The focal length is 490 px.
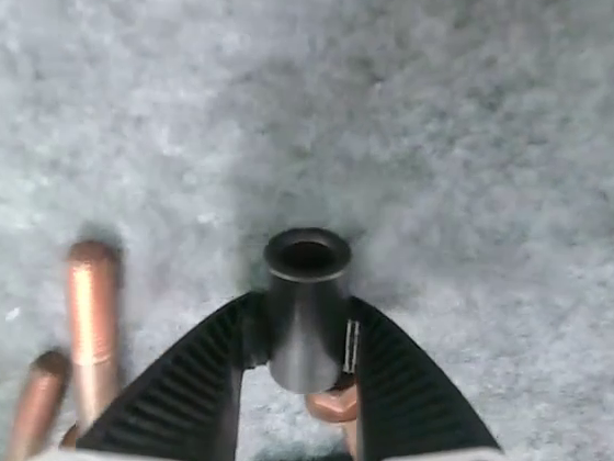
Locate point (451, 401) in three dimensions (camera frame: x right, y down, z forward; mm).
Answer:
(26, 31, 90)

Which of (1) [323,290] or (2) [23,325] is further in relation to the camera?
(2) [23,325]

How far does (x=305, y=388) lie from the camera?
0.113 metres

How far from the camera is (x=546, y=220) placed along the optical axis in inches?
4.19

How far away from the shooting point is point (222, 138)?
3.85 inches

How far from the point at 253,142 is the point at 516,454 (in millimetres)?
134

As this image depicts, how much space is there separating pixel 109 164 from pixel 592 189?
0.328ft

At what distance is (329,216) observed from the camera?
108 millimetres

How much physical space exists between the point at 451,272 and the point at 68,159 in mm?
86

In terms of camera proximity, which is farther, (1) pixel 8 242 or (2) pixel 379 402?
(1) pixel 8 242

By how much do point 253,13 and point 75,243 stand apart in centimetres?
6.5

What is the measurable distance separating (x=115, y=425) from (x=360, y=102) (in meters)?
0.070

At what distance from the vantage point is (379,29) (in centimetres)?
8.5

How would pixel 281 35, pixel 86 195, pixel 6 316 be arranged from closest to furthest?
1. pixel 281 35
2. pixel 86 195
3. pixel 6 316

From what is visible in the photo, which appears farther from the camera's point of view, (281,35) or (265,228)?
(265,228)

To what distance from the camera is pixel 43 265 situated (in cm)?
11.7

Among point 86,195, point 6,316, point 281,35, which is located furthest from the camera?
point 6,316

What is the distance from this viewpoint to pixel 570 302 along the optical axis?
12.0 centimetres

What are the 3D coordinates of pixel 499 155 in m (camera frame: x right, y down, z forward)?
(0.039, -0.015, 0.098)

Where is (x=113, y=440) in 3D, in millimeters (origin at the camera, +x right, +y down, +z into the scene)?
(-31, 34, 81)

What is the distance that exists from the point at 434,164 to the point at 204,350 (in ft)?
0.200

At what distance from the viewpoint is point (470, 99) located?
0.092m

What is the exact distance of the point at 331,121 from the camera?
9.5 centimetres
